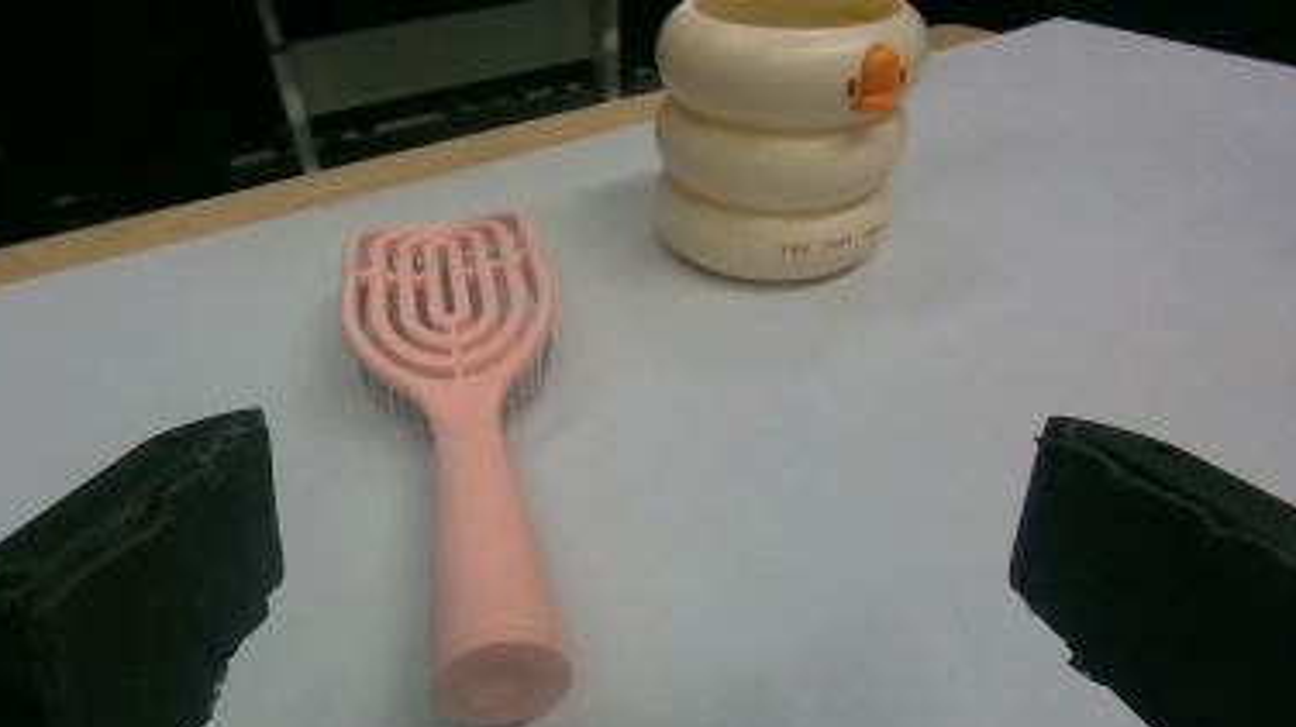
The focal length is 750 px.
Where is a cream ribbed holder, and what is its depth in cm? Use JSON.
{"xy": [791, 74], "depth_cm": 26.0}
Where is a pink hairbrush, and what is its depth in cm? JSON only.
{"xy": [446, 284], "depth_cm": 27.0}
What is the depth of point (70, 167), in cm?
154.9
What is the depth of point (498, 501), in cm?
19.2
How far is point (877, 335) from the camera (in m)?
0.288
